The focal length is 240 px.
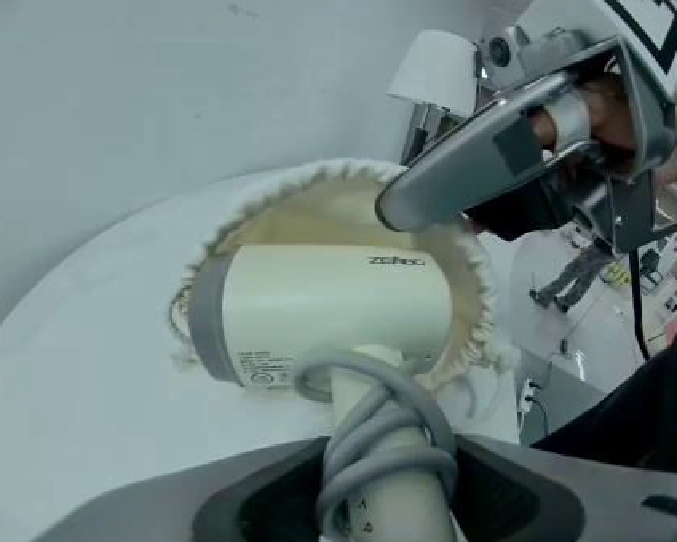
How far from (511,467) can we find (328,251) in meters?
0.106

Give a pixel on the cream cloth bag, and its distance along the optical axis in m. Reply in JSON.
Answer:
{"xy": [476, 298], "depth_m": 0.121}

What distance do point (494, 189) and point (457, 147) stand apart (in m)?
0.024

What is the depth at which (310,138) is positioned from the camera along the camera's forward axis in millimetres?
623

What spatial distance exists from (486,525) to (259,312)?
115 millimetres

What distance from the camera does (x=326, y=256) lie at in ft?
0.354

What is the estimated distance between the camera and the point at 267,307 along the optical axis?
3.90 inches

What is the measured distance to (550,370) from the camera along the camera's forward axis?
3.090ft

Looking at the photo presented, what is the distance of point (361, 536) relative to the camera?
0.047 metres

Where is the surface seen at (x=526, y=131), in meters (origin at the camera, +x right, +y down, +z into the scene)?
(0.068, -0.058, 0.073)

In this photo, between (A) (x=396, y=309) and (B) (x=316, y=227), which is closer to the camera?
(A) (x=396, y=309)

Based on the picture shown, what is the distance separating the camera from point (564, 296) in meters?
1.571

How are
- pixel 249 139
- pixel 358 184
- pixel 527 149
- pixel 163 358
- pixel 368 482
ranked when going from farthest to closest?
pixel 249 139
pixel 163 358
pixel 358 184
pixel 527 149
pixel 368 482

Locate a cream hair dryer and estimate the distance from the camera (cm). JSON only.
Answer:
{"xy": [329, 307], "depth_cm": 9.8}

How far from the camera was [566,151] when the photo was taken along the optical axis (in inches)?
2.88

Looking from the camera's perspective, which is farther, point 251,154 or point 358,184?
point 251,154

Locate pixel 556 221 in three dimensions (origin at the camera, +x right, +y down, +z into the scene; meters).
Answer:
(0.142, -0.041, 0.124)

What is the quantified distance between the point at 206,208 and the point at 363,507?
16.34 inches

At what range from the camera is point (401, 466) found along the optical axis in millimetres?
56
